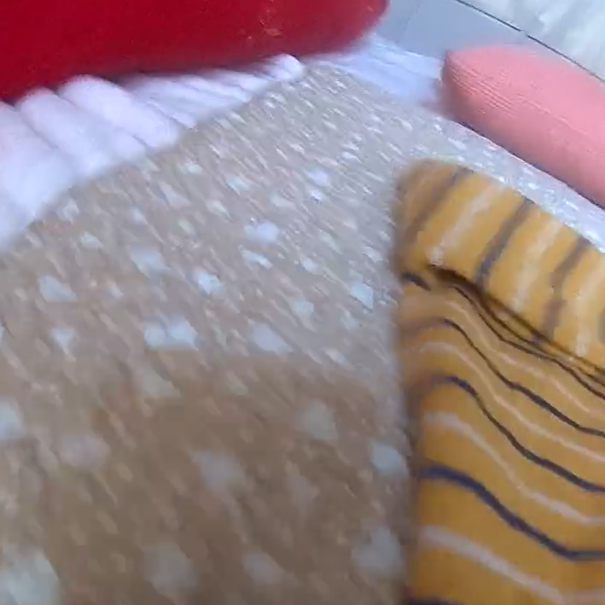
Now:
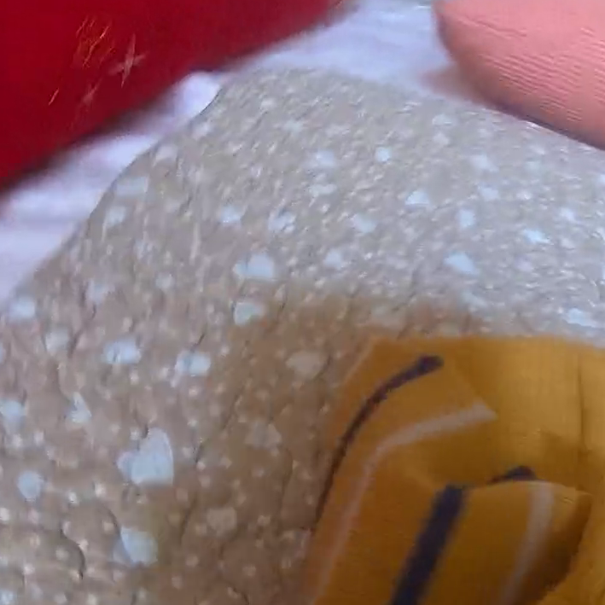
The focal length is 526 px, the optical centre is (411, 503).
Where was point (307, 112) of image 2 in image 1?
[362, 97]
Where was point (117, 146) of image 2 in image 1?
[247, 78]
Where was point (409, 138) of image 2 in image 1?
[419, 125]
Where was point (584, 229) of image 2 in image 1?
hidden
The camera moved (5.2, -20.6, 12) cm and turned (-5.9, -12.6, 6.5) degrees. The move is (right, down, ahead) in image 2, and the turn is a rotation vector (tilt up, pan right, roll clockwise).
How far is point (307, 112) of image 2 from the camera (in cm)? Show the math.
Match in image 1: (362, 97)
Lens distortion: too large to triangulate
Depth ≈ 25.6 cm
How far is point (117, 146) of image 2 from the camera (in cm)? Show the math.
Match in image 1: (247, 78)
Lens distortion: too large to triangulate
Depth ≈ 22.4 cm
